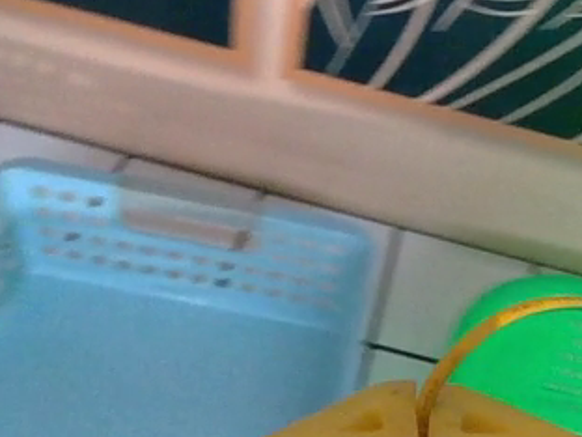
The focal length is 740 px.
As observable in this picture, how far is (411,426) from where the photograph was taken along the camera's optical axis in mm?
80

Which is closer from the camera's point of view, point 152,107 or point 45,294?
point 45,294

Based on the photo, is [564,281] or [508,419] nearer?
[508,419]

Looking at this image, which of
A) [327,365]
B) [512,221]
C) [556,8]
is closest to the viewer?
[556,8]

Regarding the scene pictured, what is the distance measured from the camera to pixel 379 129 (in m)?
0.463

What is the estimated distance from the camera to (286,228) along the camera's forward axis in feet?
1.333

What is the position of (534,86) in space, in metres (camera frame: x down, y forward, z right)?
(-0.076, 0.408, 0.141)

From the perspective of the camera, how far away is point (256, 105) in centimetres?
47.8

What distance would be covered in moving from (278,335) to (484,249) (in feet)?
0.536

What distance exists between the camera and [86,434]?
0.405m

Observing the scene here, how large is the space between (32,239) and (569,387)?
1.039 feet

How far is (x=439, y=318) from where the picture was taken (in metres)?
0.470

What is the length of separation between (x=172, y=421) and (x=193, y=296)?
7.5 cm

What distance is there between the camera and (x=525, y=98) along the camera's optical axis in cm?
41.5

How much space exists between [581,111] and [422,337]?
0.555 feet

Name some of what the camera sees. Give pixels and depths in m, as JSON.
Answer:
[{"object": "blue basket", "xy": [90, 338], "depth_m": 0.441}]

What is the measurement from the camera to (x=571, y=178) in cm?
44.5

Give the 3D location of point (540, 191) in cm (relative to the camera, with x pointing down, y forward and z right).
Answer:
(-1.7, 45.9, 16.0)
